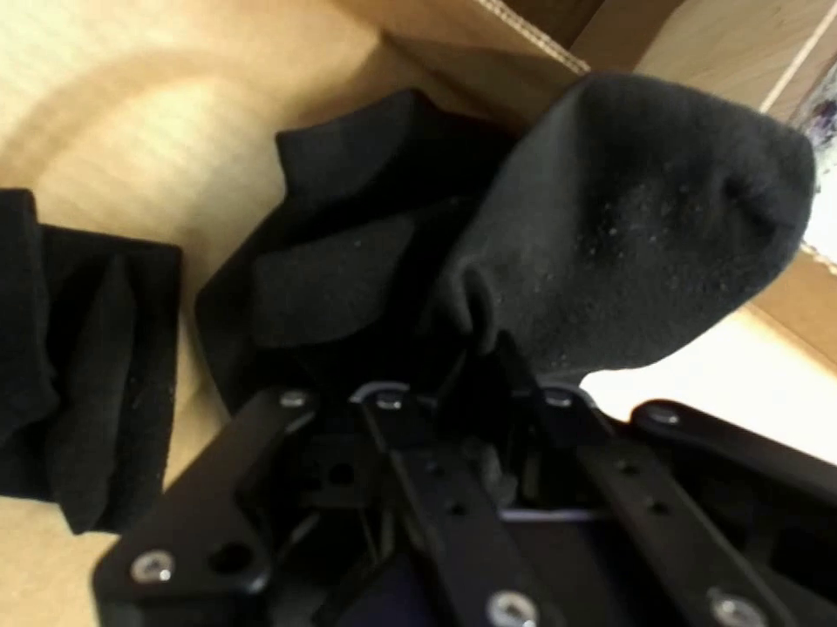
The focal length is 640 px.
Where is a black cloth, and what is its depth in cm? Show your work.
Location: (425, 227)
Edges: (228, 260), (809, 208)
Apparent size = sqrt((809 - 228)^2 + (260 - 208)^2) = 583 px
Actual size ≈ 14.2 cm
Distance from the camera = focal length * actual size / apparent size = 640 * 14.2 / 583 = 15.6 cm
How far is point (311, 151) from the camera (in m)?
0.182
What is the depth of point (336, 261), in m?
0.161
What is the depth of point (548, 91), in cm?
16.3
